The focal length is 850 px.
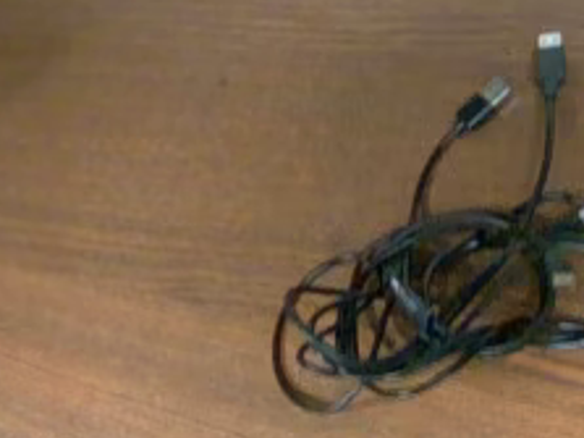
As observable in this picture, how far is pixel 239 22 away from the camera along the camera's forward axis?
1.926ft

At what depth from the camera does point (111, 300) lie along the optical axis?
534 mm

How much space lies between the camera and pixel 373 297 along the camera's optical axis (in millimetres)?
426

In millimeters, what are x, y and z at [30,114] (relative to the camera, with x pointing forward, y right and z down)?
(666, -189, -76)

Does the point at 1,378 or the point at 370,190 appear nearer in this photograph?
the point at 370,190

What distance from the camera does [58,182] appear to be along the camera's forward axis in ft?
2.008

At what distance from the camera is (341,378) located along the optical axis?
42.3 cm

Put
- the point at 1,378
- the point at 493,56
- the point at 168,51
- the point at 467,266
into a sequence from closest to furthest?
1. the point at 467,266
2. the point at 493,56
3. the point at 1,378
4. the point at 168,51

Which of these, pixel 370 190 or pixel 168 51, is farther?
pixel 168 51

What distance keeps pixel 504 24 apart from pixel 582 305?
0.576ft

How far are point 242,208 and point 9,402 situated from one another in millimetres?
189

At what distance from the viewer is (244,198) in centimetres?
51.3

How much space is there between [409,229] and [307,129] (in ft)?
0.365

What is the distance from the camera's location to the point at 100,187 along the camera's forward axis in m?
0.587

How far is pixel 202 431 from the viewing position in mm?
455

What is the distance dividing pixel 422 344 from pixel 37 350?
0.271 meters

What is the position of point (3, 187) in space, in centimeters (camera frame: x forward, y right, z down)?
(64.3, -20.2, -2.1)

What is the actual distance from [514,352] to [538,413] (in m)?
0.031

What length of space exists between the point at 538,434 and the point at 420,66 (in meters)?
0.224

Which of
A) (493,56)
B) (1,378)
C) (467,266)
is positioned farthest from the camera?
(1,378)

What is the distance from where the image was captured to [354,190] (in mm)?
472

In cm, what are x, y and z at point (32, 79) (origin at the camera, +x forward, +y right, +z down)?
(68.5, -19.2, -10.4)
